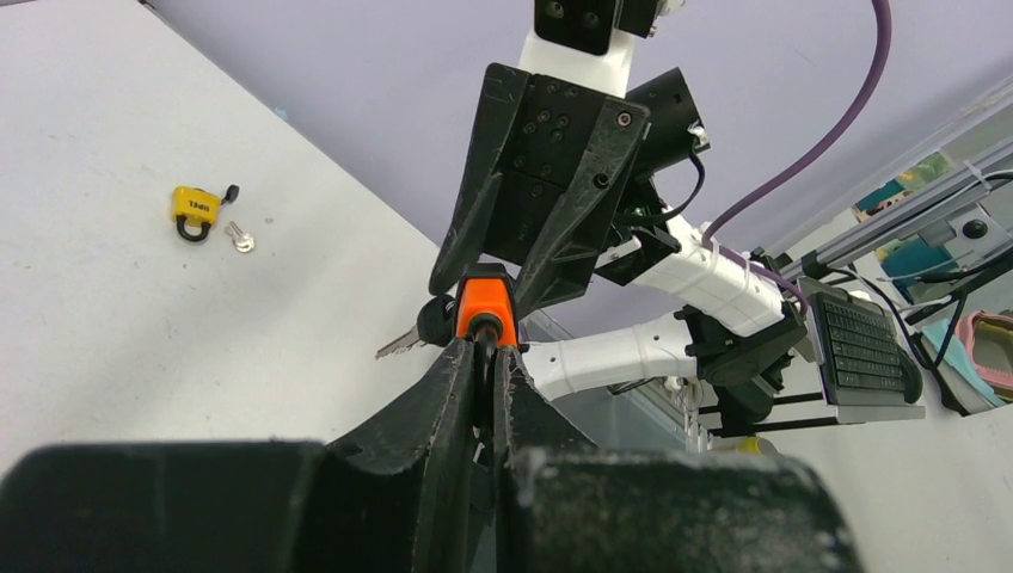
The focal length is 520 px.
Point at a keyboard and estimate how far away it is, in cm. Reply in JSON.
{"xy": [859, 367], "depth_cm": 69.7}
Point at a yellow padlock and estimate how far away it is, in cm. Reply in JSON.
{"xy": [195, 203], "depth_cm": 60.0}
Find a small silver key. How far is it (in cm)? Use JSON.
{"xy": [244, 244], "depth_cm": 64.0}
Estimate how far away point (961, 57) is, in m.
0.622
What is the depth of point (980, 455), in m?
1.953
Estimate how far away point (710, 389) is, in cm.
174.0
